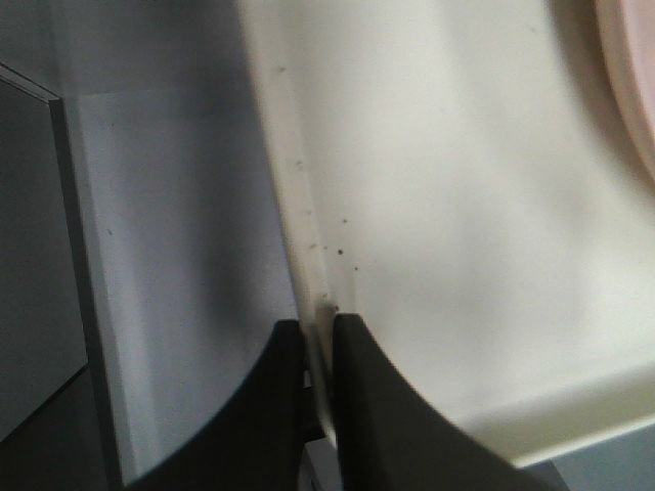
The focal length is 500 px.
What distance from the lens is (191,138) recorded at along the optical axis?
103.2cm

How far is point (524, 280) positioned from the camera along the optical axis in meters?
0.14

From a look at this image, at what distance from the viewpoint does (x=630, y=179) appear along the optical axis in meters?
0.15

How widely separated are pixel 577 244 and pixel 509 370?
4.1 cm

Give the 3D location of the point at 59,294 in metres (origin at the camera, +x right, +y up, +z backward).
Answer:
(-0.442, -0.121, -0.888)

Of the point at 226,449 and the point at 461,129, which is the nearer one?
the point at 226,449

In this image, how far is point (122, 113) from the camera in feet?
3.27

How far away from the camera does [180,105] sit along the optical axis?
100.2cm

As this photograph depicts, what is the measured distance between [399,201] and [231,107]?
3.079 ft

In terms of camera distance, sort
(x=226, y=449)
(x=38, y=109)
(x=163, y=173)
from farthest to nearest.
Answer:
(x=163, y=173) → (x=38, y=109) → (x=226, y=449)

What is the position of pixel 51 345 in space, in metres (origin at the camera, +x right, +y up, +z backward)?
(-0.421, -0.194, -0.821)

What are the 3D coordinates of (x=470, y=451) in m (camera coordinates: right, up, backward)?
(0.021, -0.030, -0.067)

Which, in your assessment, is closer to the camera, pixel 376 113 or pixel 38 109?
pixel 376 113

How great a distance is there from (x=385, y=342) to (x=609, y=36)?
0.10m

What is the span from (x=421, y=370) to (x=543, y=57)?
9.3cm

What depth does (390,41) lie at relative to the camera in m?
0.13

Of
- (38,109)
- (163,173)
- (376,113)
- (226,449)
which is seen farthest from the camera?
(163,173)

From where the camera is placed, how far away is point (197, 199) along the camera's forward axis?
101.8 centimetres

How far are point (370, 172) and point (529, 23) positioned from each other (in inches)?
2.34

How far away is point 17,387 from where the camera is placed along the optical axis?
2.236 feet

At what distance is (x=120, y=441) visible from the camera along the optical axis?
958mm

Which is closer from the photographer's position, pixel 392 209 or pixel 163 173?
pixel 392 209

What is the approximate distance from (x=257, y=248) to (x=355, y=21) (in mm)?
825
